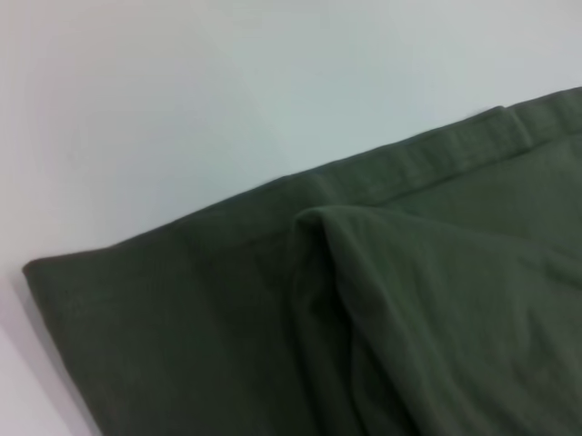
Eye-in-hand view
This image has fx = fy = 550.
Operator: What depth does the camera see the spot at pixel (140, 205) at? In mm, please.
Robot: 227 mm, roughly.
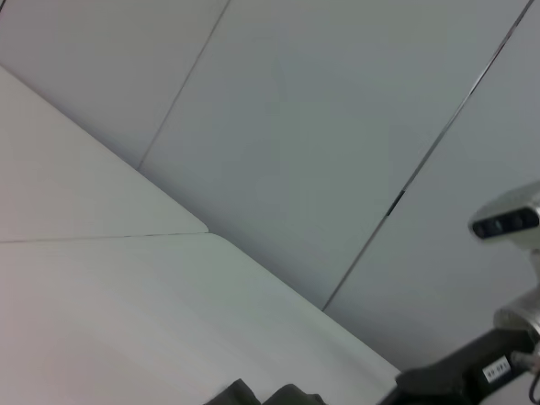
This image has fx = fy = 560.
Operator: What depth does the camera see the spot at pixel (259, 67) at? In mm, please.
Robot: 884 mm, roughly.
